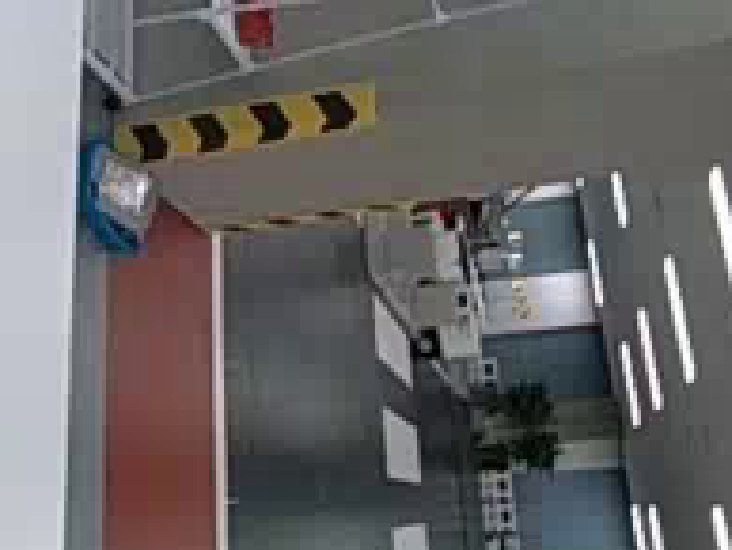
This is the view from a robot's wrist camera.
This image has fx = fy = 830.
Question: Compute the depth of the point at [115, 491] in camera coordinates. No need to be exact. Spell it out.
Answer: Two hundred twenty-two centimetres

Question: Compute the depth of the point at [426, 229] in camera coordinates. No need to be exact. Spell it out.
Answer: Seven hundred fifty-seven centimetres

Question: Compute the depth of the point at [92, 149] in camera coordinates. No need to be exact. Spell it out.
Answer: Two hundred sixteen centimetres

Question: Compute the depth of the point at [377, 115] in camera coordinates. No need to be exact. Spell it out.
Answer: Two hundred twenty-eight centimetres

